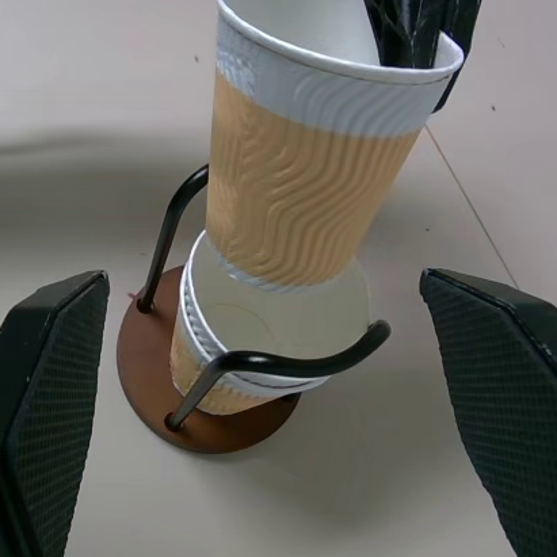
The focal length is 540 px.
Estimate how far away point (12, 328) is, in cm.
7.4
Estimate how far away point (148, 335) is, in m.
0.29
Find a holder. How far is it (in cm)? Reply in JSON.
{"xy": [141, 366], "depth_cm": 28.5}
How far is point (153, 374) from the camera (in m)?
0.28
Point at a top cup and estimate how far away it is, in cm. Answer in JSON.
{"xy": [316, 124], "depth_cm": 13.8}
